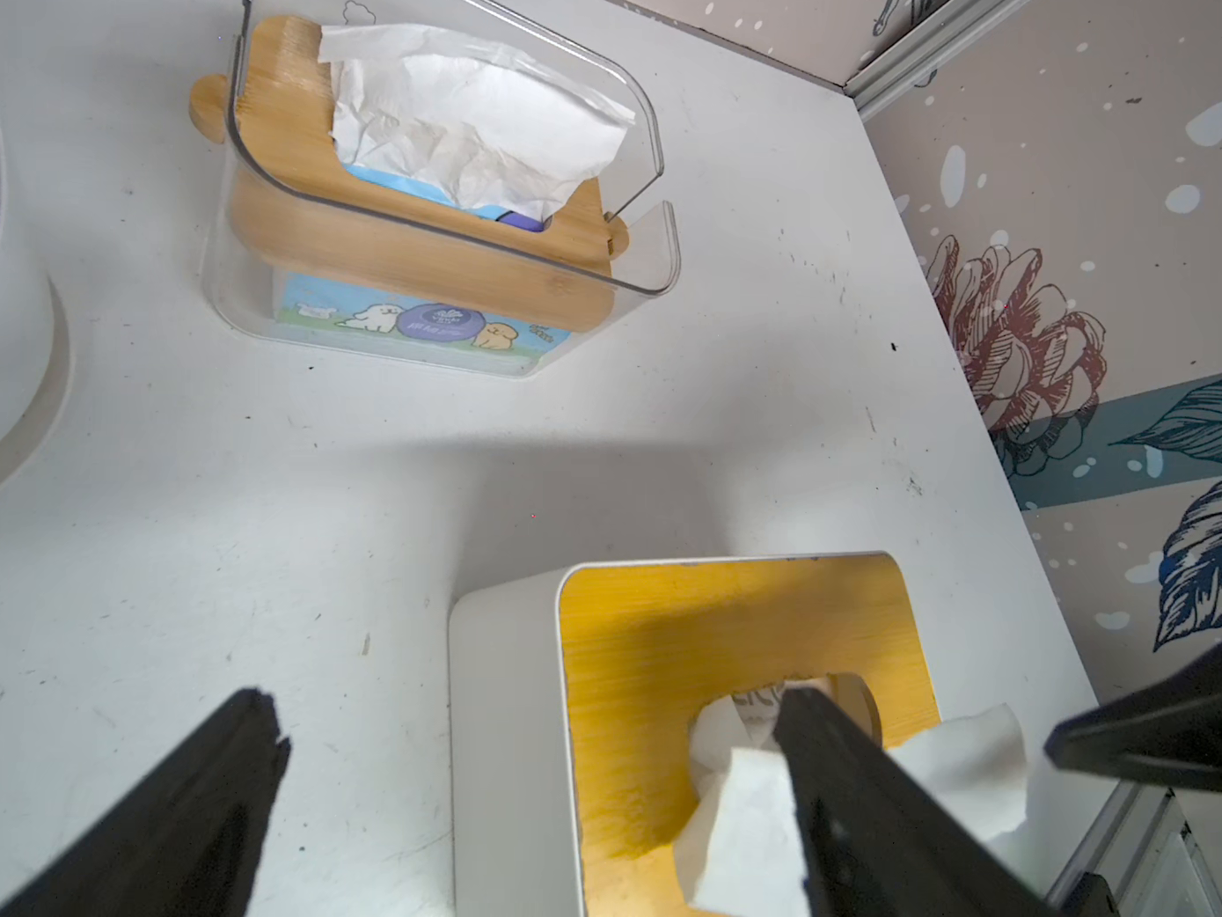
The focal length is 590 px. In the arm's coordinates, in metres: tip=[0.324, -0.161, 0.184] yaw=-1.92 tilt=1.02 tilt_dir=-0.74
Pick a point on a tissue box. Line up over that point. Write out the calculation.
Tissue box: at (323, 240)
Going straight down, the gripper lands at: (298, 692)
Error right in the image: about -0.031 m (measured parallel to the ground, though from here the point appears right of the landing spot)
Error up in the image: about 0.131 m
Image right, in the arm's axes = (cos(yaw), sin(yaw)) = (cos(-1.92), sin(-1.92)) = (-0.342, -0.940)
Image up, in the arm's axes = (-sin(yaw), cos(yaw)) = (0.940, -0.342)
Move = error right * image right + error up * image up = -0.031 * (-0.342, -0.940) + 0.131 * (0.940, -0.342) = (0.134, -0.016) m
Goal = tip + move = (0.324, -0.161) + (0.134, -0.016) = (0.458, -0.177) m
Distance to move = sqrt(0.134^2 + (-0.016)^2) = 0.135 m
Lined up before the move (within 0.02 m)? 0.135 >= 0.02, so no
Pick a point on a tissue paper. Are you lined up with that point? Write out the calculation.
Tissue paper: at (457, 115)
Going straight down, the gripper lands at: (298, 692)
Error right in the image: about 0.007 m
Error up in the image: about 0.188 m
Image right, in the arm's axes = (cos(yaw), sin(yaw)) = (cos(-1.92), sin(-1.92)) = (-0.342, -0.940)
Image up, in the arm's axes = (-sin(yaw), cos(yaw)) = (0.940, -0.342)
Move = error right * image right + error up * image up = 0.007 * (-0.342, -0.940) + 0.188 * (0.940, -0.342) = (0.174, -0.071) m
Goal = tip + move = (0.324, -0.161) + (0.174, -0.071) = (0.498, -0.232) m
Distance to move = sqrt(0.174^2 + (-0.071)^2) = 0.188 m
Lined up (within 0.02 m)? 0.188 >= 0.02, so no
